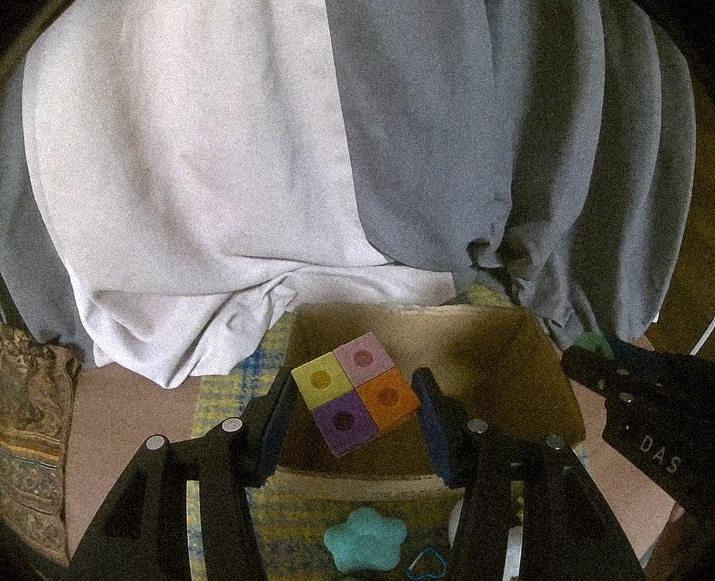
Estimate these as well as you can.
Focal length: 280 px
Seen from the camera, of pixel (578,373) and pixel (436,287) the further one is pixel (436,287).
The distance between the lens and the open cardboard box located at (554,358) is 0.196 m.
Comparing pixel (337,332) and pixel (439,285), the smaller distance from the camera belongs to pixel (337,332).
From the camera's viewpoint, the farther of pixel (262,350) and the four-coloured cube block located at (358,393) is pixel (262,350).
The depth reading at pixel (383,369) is 0.108 m.
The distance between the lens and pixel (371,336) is 0.117 m.
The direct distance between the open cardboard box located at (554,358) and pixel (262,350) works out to 0.375 m.
